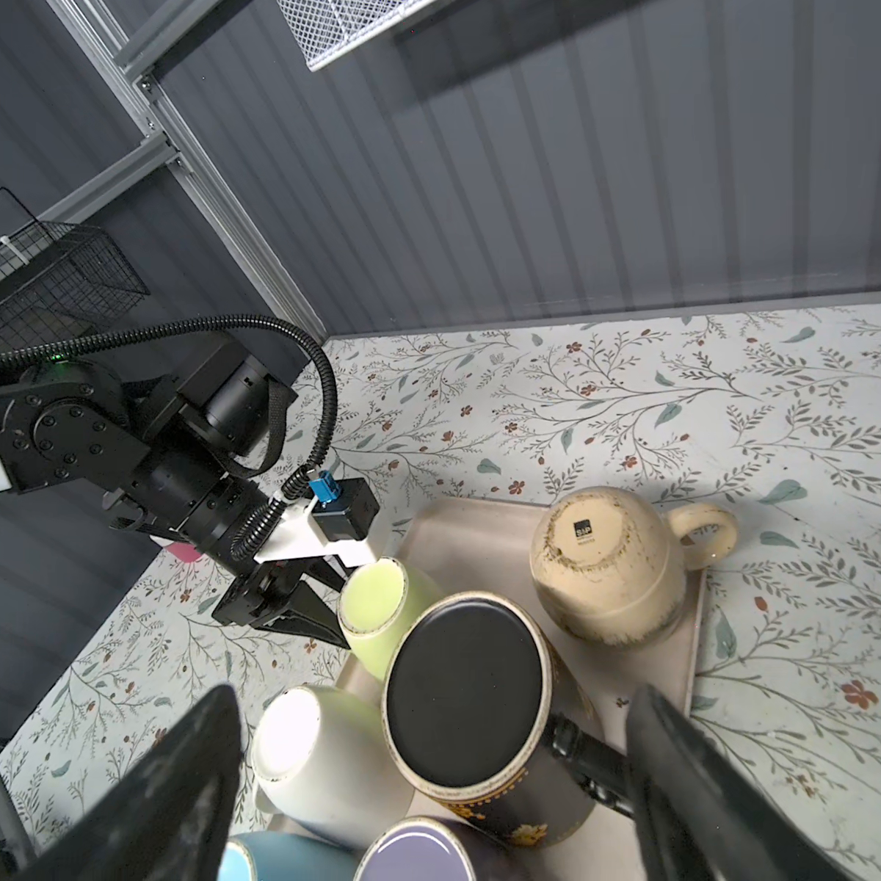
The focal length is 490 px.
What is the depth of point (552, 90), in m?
0.47
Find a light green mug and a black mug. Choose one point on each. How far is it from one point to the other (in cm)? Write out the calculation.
Light green mug: pixel (388, 595), depth ≈ 34.2 cm
Black mug: pixel (495, 744), depth ≈ 23.8 cm
Gap in the image plane ≈ 7.2 cm
Depth gap = 34.2 - 23.8 = 10.4 cm
Straight-line distance = √(gap in the image plane² + depth gap²) = √(7.2² + 10.4²) = 12.6 cm
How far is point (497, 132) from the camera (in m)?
0.52
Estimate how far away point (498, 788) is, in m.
0.22
